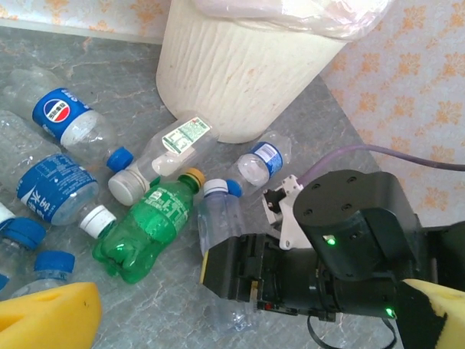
Measuring x from the photo's centre, increasing to the right, is the green bottle at <132, 245>'s horizontal error negative or positive?
Options: positive | negative
-> negative
If the gripper sweeps from the far right of the camera view to the far left, does it pass the green bottle at <132, 245> before or after passing its current position?
Options: before | after
-> after
